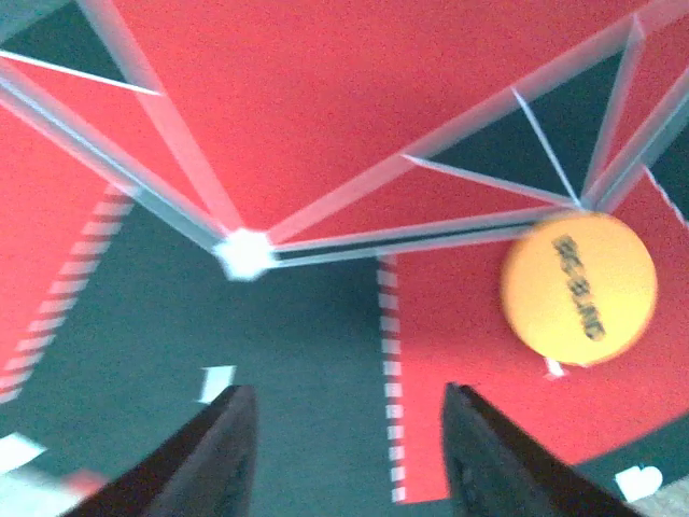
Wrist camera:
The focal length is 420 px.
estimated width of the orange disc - 1.9 inches.
